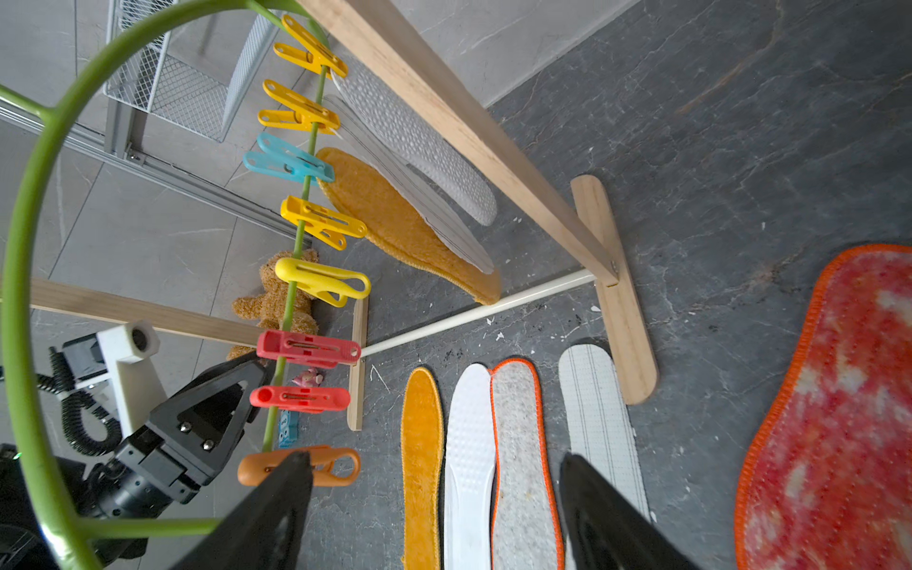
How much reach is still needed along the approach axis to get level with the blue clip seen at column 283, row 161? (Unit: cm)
15.6

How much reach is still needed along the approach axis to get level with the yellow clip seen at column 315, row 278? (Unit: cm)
12.2

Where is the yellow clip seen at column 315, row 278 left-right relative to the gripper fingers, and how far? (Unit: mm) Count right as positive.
-81

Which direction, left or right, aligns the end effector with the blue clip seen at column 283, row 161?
left

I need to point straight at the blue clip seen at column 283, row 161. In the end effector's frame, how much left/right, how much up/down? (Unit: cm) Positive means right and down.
[-10.3, -6.3]

